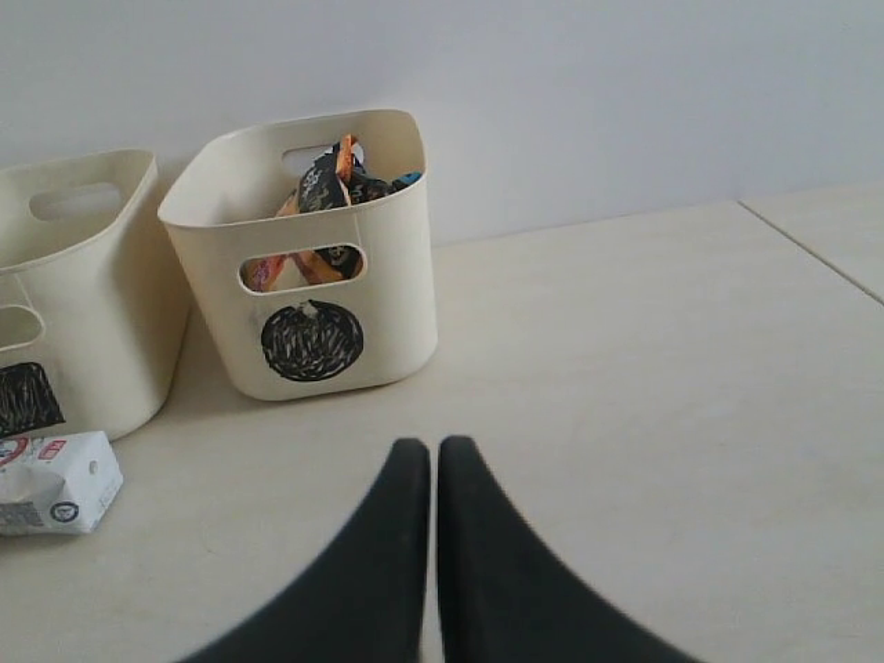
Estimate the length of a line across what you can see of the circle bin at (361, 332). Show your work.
Actual size ≈ 15.7 cm
Edge pixels: (188, 277), (429, 236)
Size in the image = √((429 - 188)² + (277 - 236)²) = 244 px
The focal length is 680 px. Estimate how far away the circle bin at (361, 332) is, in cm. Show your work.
Depth = focal length · actual size / size in the image = 680 · 15.7 / 244 = 43.8 cm
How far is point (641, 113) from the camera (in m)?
0.629
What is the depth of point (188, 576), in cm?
35.9
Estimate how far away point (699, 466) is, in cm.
37.8
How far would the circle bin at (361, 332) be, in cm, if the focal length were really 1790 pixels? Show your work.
Depth = focal length · actual size / size in the image = 1790 · 15.7 / 244 = 115.2 cm
